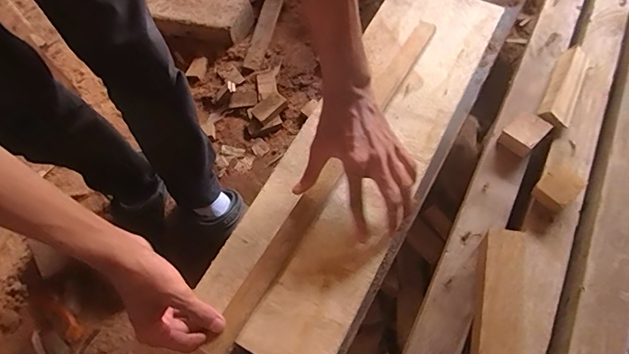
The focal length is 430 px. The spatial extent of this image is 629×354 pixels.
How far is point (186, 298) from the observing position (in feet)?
1.369

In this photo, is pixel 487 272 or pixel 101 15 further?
pixel 101 15

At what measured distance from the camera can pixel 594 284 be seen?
45.1cm

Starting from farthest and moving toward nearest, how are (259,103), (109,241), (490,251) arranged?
(259,103) > (490,251) > (109,241)

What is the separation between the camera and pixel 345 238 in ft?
1.598

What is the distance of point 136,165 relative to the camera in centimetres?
88.5

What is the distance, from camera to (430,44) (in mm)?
614

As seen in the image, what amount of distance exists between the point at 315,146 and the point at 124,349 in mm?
667

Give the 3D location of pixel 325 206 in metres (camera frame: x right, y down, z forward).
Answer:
(0.013, 0.035, 0.512)

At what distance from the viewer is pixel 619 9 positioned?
62.8cm

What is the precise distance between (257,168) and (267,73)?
0.290 meters

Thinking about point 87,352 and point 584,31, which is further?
point 87,352

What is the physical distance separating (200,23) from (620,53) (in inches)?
39.62

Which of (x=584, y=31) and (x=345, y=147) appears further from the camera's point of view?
(x=584, y=31)

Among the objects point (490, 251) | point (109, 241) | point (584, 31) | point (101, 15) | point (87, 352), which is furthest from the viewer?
point (87, 352)

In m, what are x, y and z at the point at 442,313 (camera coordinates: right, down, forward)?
(0.138, 0.147, 0.455)

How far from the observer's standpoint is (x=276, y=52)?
1216mm

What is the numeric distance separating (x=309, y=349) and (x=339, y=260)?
98mm

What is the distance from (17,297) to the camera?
91.7cm

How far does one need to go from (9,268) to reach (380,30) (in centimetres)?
92.2

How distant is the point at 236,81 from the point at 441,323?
903mm

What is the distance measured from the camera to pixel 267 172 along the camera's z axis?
41.51 inches

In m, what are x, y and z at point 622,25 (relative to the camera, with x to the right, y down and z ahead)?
(0.450, -0.221, 0.614)
